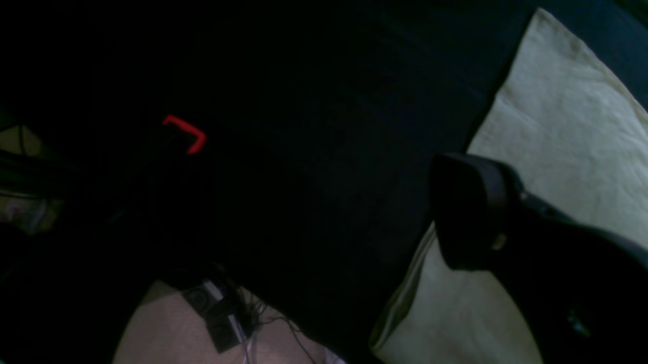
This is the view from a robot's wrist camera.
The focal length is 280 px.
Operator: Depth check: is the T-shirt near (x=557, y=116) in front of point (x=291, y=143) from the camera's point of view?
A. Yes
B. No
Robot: B. No
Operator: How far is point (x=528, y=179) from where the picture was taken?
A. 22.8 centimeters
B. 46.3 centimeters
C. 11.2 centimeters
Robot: A. 22.8 centimeters
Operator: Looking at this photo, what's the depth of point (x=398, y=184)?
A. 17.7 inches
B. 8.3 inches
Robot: B. 8.3 inches
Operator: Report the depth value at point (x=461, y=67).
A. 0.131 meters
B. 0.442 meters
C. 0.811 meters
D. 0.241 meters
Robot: D. 0.241 meters
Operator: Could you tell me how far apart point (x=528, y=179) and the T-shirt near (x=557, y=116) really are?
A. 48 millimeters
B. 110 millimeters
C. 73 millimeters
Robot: C. 73 millimeters
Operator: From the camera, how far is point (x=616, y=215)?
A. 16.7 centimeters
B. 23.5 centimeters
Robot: B. 23.5 centimeters
